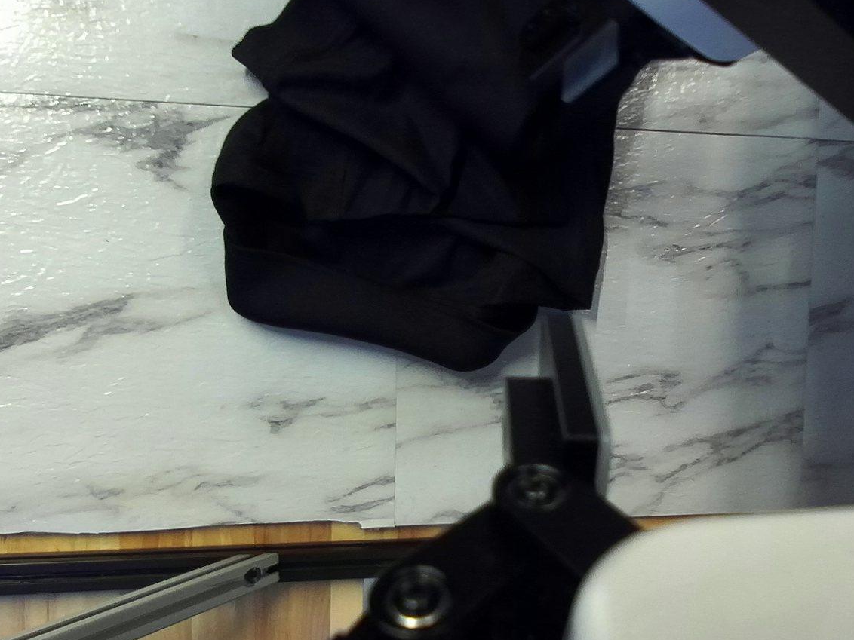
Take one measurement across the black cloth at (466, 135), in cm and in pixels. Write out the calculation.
Physical size ≈ 23.2 cm
Opposite edges: (263, 86), (610, 170)
Size in pixels = √((610 - 263)² + (170 - 86)²) = 357 px
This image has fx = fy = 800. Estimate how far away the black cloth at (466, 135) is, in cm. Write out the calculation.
Depth = focal length × physical size / size in pixels = 800 × 23.2 / 357 = 52.0 cm
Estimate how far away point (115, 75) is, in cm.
48.6
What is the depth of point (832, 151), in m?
0.589
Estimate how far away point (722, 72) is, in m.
0.566
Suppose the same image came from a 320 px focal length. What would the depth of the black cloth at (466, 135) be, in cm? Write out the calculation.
Depth = focal length × physical size / size in pixels = 320 × 23.2 / 357 = 20.8 cm
